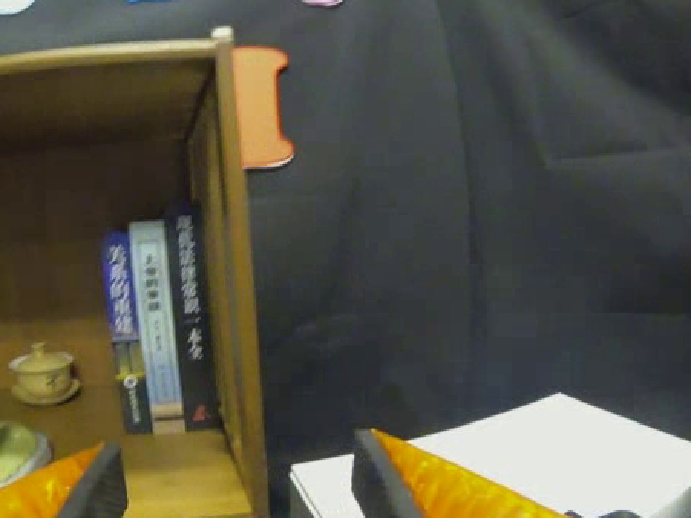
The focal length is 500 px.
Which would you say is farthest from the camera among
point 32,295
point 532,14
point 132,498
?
point 532,14

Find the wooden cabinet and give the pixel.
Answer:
[218,287]

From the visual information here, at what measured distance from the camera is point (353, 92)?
42.26 inches

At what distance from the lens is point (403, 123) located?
3.685 ft

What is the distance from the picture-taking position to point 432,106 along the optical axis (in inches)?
45.23

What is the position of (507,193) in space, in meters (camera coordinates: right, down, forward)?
(0.394, -0.172, 1.150)

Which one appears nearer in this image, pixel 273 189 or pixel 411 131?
pixel 273 189

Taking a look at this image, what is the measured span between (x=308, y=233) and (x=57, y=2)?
2.645 ft

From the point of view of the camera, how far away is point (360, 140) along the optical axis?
1088 mm

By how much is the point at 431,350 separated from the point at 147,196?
2.689ft

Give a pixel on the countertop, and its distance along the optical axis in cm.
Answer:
(170, 478), 39.1 cm

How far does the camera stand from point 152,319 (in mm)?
465

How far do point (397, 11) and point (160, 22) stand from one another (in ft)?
1.897

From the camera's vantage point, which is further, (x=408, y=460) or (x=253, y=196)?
(x=253, y=196)

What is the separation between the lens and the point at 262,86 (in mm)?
1000

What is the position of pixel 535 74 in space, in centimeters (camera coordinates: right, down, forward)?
(46.4, -47.4, 103.7)

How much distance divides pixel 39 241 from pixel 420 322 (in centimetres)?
86.3

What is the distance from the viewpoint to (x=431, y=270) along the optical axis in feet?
3.854

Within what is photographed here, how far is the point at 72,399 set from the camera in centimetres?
56.4
